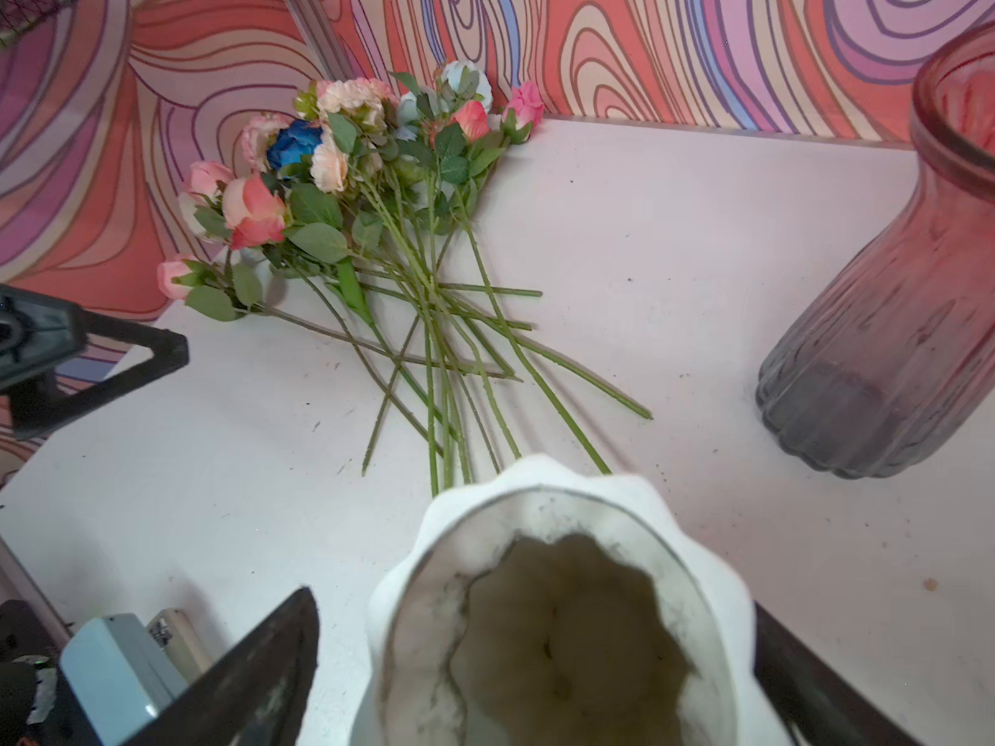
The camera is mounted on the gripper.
Say the move that gets the fingers lined up with the vase at (916, 330). Give it in meters. Use signs: + is right and down. Answer: +0.186, -0.019
Would the vase at (916, 330) remain out ahead of the end effector after it moves 0.09 m forward? Answer: Yes
